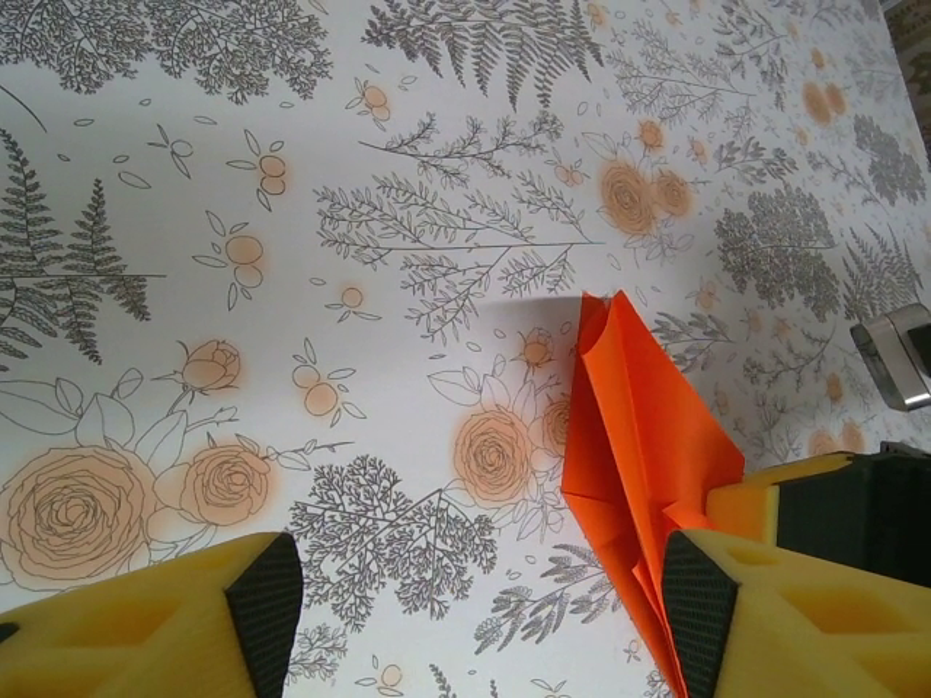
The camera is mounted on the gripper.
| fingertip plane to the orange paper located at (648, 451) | 14.7 centimeters |
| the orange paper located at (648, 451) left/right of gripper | right |
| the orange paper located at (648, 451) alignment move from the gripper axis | 8.0 centimeters right, 8.5 centimeters down |
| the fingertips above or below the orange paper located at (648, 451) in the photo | below |
